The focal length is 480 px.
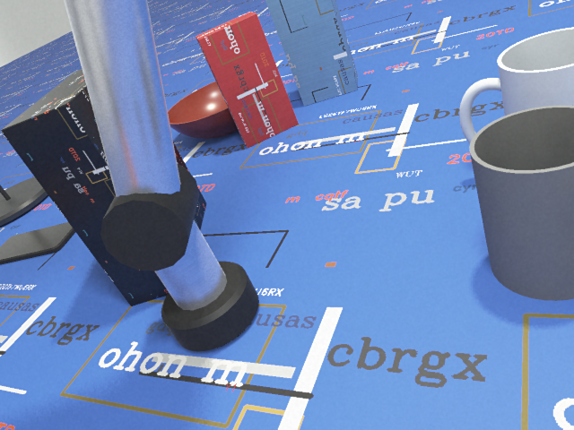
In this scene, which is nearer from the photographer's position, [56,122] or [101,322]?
[56,122]

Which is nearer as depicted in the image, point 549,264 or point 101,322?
point 549,264

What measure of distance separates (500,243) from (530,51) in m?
0.191

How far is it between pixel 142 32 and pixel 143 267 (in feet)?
0.535

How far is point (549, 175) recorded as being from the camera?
265 mm

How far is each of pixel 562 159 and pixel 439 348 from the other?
15.7cm

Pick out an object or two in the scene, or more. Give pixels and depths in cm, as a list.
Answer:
- phone (36, 243): 69.9 cm
- box (248, 78): 68.0 cm

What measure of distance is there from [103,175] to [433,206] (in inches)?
11.67

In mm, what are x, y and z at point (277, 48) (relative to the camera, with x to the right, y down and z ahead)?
(-23, -410, 1183)

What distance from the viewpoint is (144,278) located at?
471 millimetres

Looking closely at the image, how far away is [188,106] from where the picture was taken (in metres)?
0.879

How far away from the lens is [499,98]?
56.9 cm

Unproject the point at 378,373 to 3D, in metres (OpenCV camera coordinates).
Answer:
(0.061, 0.106, 0.321)

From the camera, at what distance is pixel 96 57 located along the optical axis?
0.283 m

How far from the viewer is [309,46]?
727 mm

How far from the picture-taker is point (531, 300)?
32.4 cm

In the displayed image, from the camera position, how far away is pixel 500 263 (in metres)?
0.331

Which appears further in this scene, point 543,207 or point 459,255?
point 459,255
